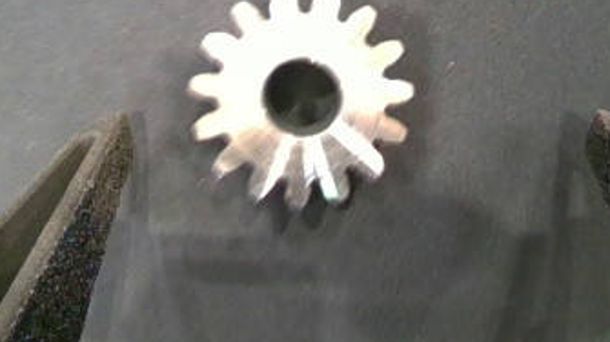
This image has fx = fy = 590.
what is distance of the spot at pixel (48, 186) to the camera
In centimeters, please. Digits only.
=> 10.0
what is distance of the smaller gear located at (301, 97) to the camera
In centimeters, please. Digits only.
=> 12.2
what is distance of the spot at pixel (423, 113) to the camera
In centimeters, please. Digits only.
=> 13.7
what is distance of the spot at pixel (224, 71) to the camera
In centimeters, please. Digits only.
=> 11.1
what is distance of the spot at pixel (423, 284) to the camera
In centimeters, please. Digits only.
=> 14.5
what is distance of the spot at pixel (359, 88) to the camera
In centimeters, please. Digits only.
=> 11.1
